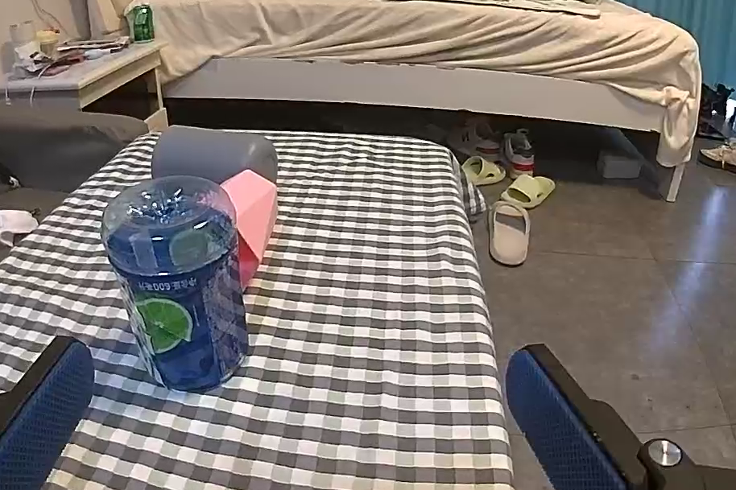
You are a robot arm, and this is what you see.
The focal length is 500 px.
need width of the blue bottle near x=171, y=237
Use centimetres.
6.0 cm
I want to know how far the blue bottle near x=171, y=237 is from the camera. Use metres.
0.232 m
